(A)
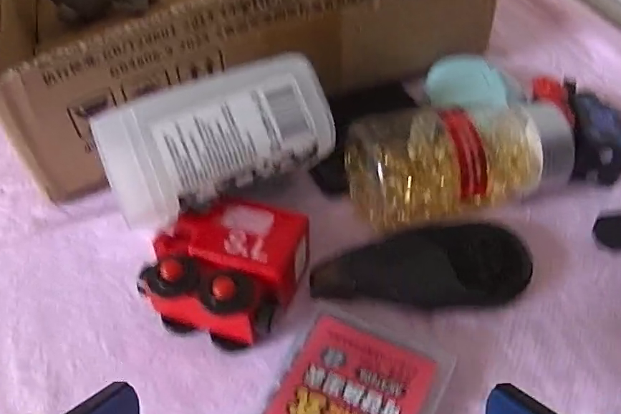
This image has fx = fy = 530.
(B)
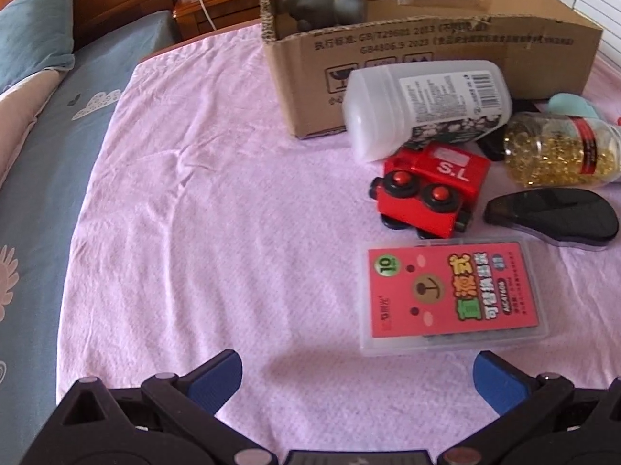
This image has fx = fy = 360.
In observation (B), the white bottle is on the right.
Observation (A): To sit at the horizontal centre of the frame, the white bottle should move right.
